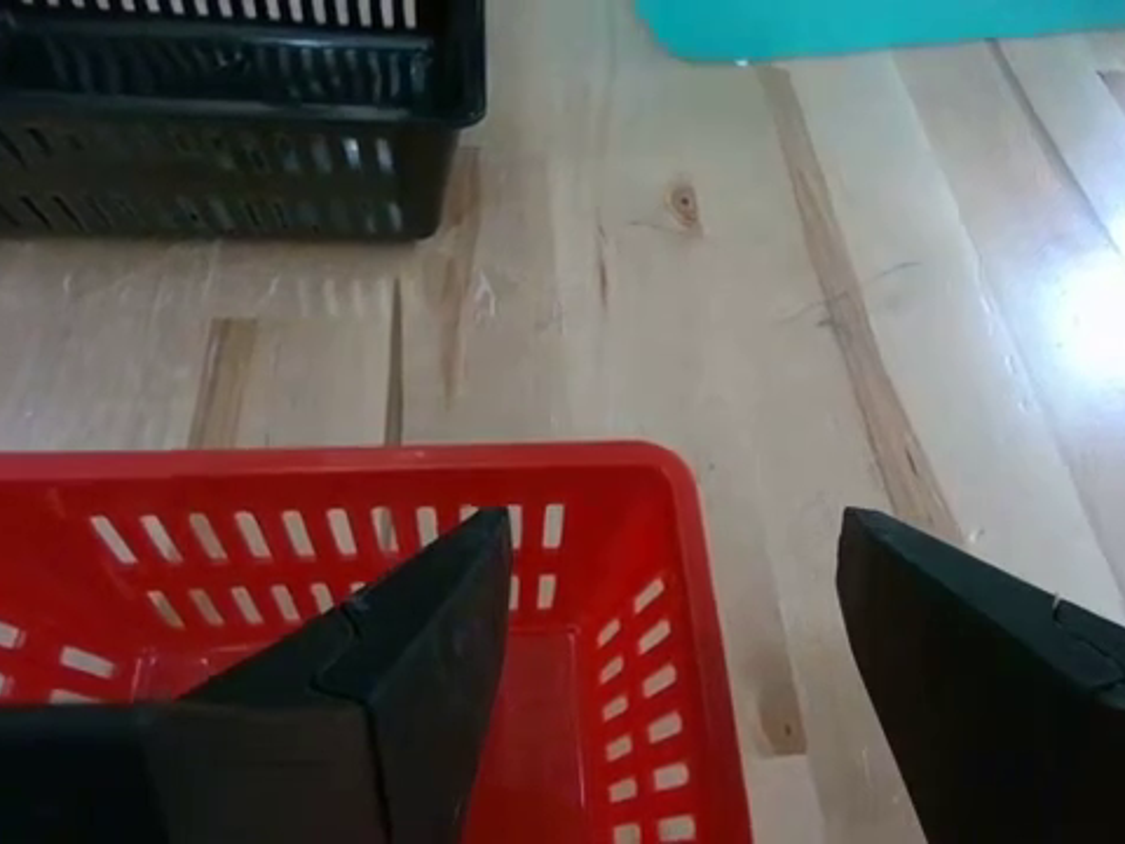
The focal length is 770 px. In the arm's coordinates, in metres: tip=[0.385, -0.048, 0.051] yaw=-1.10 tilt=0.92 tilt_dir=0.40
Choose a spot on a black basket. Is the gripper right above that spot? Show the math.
Black basket: pixel (134, 118)
Spot straight below the gripper: (680, 565)
Gap right in the image ≈ -0.109 m
Gap up in the image ≈ 0.090 m
Image right, in the arm's axes = (cos(yaw), sin(yaw)) = (cos(-1.10), sin(-1.10)) = (0.454, -0.891)
Image up, in the arm's axes = (-sin(yaw), cos(yaw)) = (0.891, 0.454)
Move = gap right · image right + gap up · image up = -0.109 · (0.454, -0.891) + 0.090 · (0.891, 0.454) = (0.031, 0.138) m
New position = tip + move = (0.385, -0.048) + (0.031, 0.138) = (0.416, 0.090) m
Distance to move = √(0.031² + 0.138²) = 0.141 m
Lined up (within 0.02 m)? 0.141 ≥ 0.02, so no
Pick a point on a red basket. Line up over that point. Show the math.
Red basket: pixel (87, 575)
Spot straight below the gripper: (680, 565)
Gap right in the image ≈ -0.096 m
Gap up in the image ≈ 0.002 m
Image right, in the arm's axes = (cos(yaw), sin(yaw)) = (cos(-1.10), sin(-1.10)) = (0.454, -0.891)
Image up, in the arm's axes = (-sin(yaw), cos(yaw)) = (0.891, 0.454)
Move = gap right · image right + gap up · image up = -0.096 · (0.454, -0.891) + 0.002 · (0.891, 0.454) = (-0.042, 0.086) m
New position = tip + move = (0.385, -0.048) + (-0.042, 0.086) = (0.343, 0.038) m
Distance to move = √((-0.042)² + 0.086²) = 0.096 m
Lined up already (within 0.02 m)? 0.096 ≥ 0.02, so no
